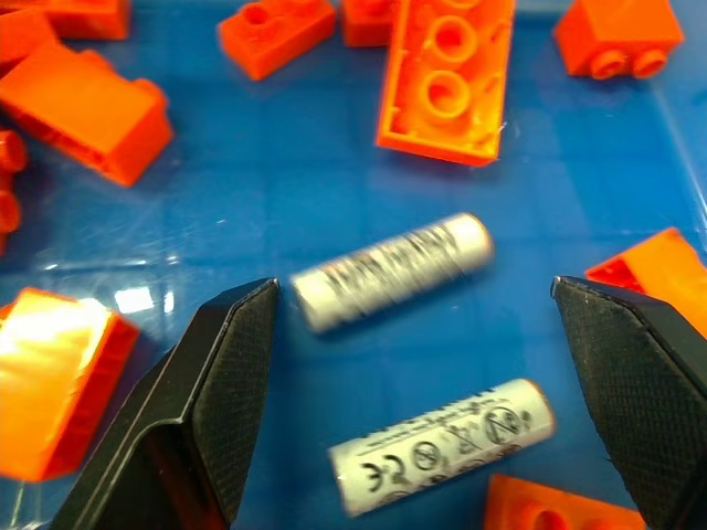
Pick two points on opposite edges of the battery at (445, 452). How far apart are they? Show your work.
Real span ≈ 1.4 cm
Edges: (430, 412), (454, 475)
Span in pixels = √((454 − 430)² + (475 − 412)²) = 67 px
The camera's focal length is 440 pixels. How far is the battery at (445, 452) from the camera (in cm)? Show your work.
Distance = focal length × real span ÷ span in pixels = 440 × 1.4 ÷ 67 = 9.2 cm
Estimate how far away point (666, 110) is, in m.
0.147
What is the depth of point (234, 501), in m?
0.068
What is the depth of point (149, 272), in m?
0.105
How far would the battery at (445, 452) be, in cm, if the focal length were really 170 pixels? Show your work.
Distance = focal length × real span ÷ span in pixels = 170 × 1.4 ÷ 67 = 3.6 cm
